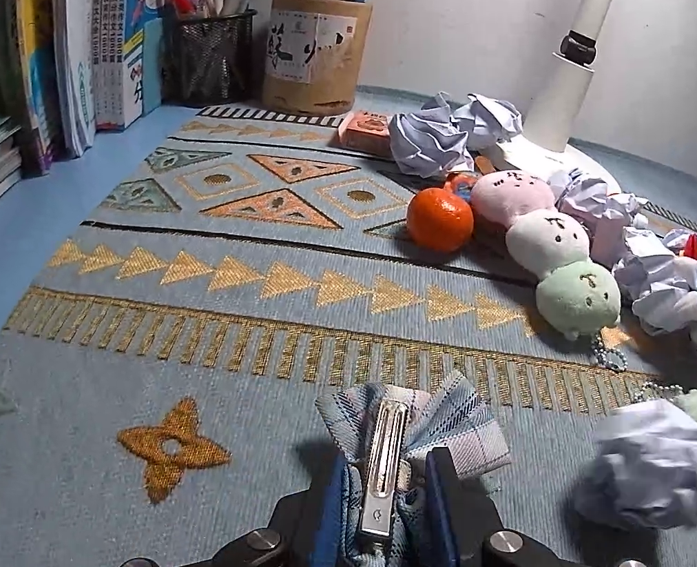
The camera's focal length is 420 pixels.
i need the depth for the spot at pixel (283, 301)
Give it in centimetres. about 19.7 cm
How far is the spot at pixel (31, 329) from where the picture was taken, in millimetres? about 165 mm
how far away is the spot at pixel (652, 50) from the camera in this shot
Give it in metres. about 0.352 m
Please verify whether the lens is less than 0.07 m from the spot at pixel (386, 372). no
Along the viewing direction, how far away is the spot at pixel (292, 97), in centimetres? about 37.4 cm
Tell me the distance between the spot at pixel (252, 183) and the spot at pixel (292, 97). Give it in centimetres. about 14.7 cm
